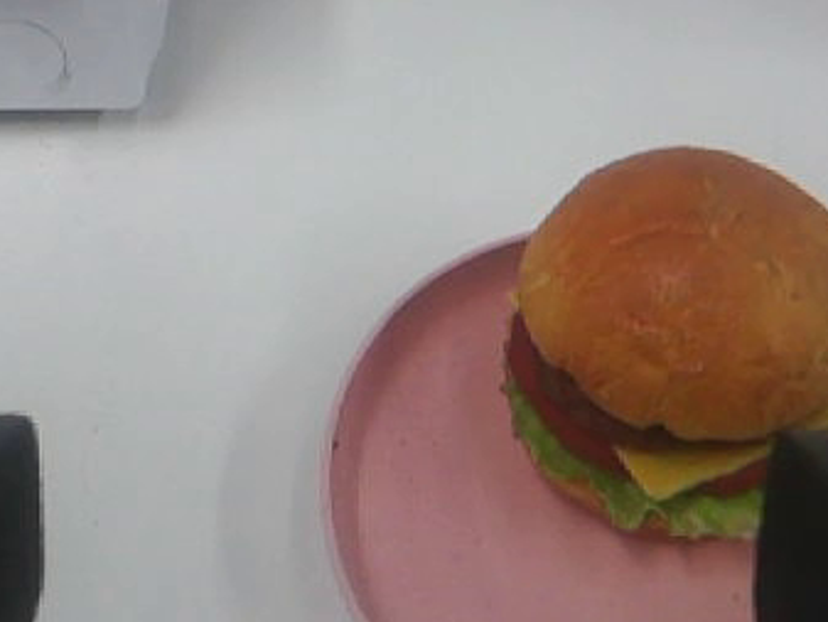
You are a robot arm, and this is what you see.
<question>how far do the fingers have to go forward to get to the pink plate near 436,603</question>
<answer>20.5 cm</answer>
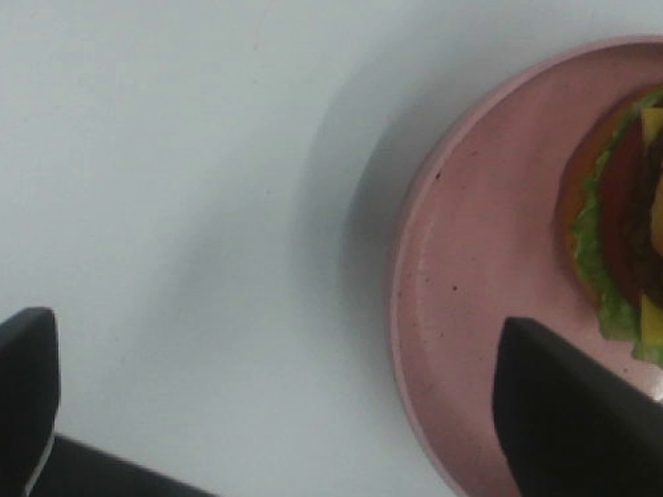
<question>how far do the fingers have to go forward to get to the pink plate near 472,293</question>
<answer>12.5 cm</answer>
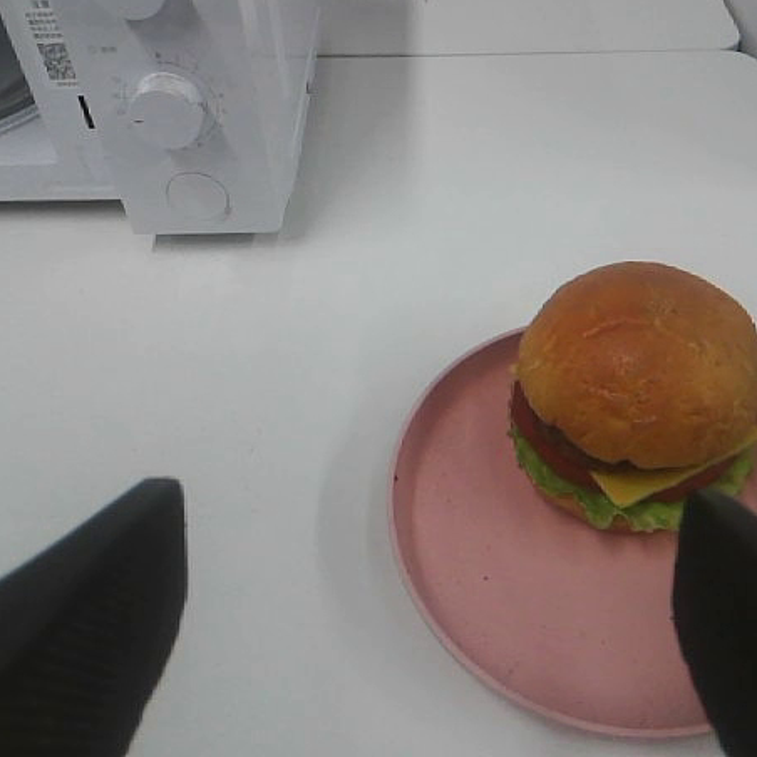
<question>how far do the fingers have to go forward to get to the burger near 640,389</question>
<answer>20.0 cm</answer>
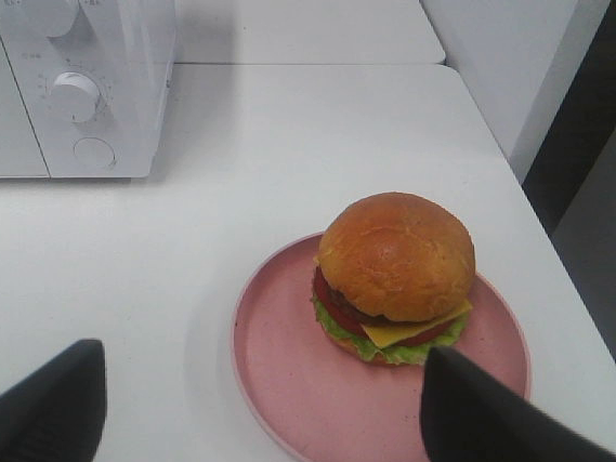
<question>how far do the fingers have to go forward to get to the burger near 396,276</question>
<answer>20.7 cm</answer>
